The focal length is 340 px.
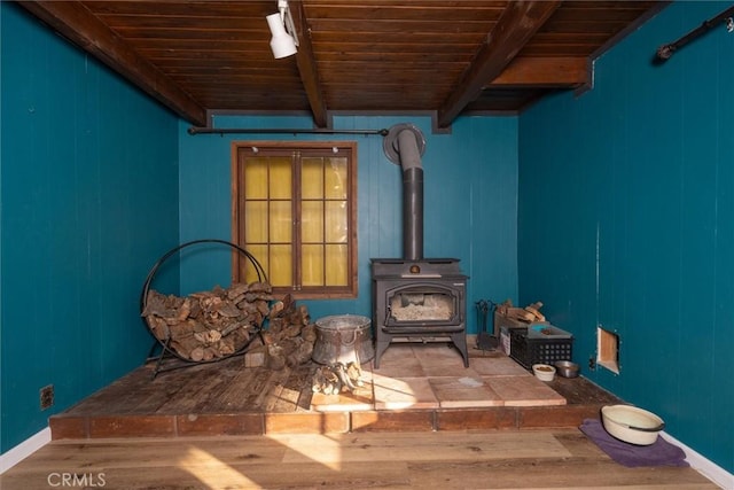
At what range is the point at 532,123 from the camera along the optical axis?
3355 mm

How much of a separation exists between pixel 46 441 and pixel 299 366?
155 cm

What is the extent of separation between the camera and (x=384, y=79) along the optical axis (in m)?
2.84

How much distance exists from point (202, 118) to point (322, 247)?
1.78m

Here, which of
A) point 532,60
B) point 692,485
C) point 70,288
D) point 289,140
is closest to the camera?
point 692,485

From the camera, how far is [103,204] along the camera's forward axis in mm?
2447

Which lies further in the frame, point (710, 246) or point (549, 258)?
point (549, 258)

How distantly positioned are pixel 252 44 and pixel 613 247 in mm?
2771

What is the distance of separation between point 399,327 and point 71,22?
2739mm

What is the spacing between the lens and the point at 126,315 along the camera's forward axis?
2.69 metres

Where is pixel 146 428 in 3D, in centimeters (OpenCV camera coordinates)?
(-131, 109, 204)

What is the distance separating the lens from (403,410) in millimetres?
2102

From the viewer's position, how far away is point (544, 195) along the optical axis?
10.3ft

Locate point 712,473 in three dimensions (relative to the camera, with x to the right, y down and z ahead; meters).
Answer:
(1.67, 1.10, 1.67)

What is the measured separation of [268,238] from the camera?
370 cm

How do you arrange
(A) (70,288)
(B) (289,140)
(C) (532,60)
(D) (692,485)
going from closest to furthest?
1. (D) (692,485)
2. (A) (70,288)
3. (C) (532,60)
4. (B) (289,140)

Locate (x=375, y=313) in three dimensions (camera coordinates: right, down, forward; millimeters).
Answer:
(68, 541, 2707)

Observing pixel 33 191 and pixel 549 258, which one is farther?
pixel 549 258

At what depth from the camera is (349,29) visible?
2139 mm

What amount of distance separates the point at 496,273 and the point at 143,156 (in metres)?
3.51

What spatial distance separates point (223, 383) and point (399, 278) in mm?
1508

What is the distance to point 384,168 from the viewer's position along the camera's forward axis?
360 centimetres

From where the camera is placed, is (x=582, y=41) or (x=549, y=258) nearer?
(x=582, y=41)
